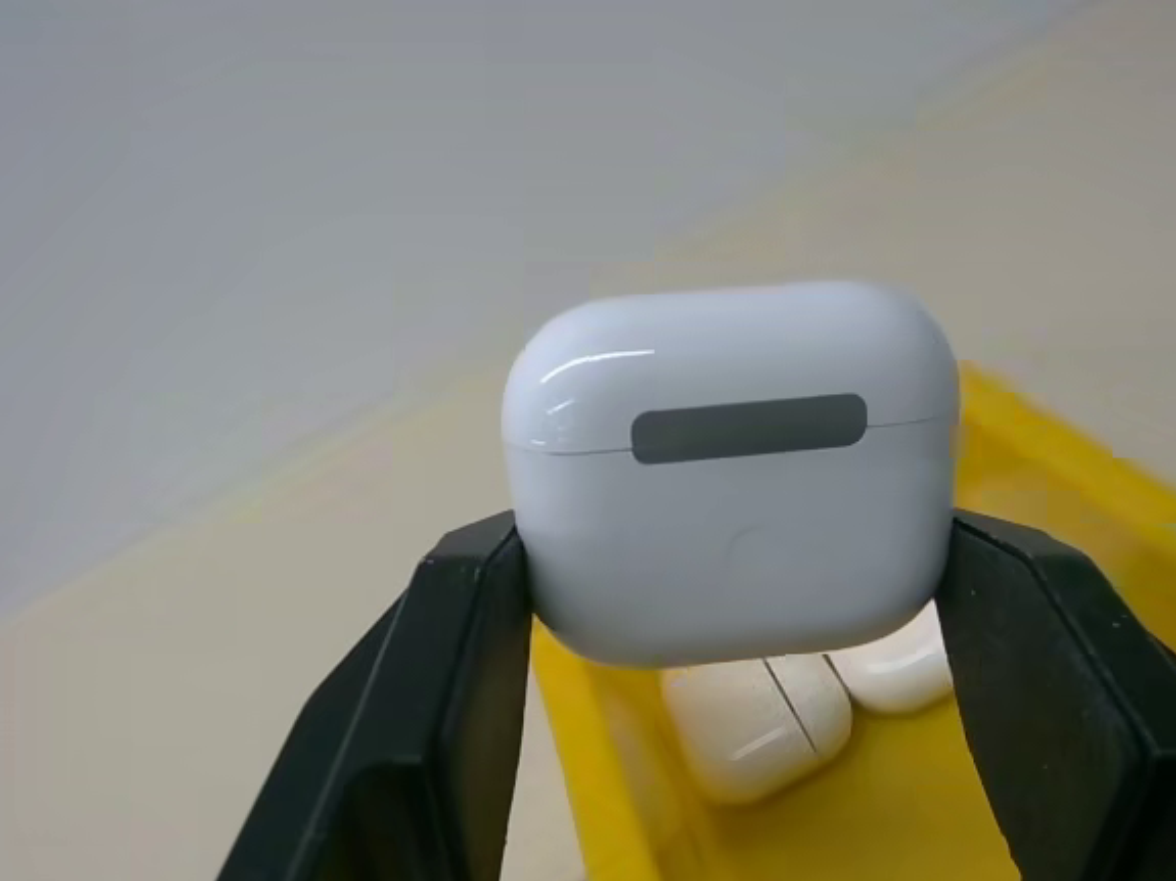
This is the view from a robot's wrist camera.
Query: I need the width of the closed white case.
a) 0.07 m
b) 0.03 m
c) 0.05 m
Result: c
